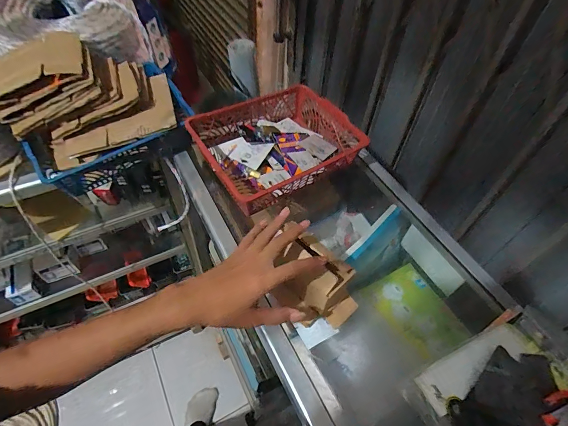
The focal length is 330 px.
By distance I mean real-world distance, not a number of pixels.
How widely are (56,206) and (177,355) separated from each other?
879 mm

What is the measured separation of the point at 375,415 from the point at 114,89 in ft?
2.349

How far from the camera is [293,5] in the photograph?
1087 mm

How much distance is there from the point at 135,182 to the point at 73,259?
35.8cm

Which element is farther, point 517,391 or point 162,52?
point 162,52

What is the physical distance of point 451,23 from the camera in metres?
0.661

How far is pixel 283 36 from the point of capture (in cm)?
117.8

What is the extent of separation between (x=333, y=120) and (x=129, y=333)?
55.2 cm

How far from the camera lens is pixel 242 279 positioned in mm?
390

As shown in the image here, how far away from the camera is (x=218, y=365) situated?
143.1cm

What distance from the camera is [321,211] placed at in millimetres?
839

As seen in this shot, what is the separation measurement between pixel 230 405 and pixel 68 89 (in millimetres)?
1258

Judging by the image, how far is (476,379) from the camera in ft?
1.433

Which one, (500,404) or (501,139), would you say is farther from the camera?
(501,139)

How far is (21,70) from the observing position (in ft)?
1.875

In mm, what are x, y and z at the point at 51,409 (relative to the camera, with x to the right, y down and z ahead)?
(-868, 733, 1243)

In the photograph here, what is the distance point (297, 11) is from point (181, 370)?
4.782 feet

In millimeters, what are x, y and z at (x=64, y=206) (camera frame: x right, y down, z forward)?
(-574, -18, 870)

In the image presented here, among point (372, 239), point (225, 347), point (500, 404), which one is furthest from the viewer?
point (225, 347)

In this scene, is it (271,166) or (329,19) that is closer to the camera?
(271,166)

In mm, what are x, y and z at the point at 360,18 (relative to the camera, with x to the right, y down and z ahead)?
(209, -534, 911)

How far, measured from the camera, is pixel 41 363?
35.7 centimetres

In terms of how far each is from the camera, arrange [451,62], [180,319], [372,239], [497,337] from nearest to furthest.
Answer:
[180,319], [497,337], [372,239], [451,62]
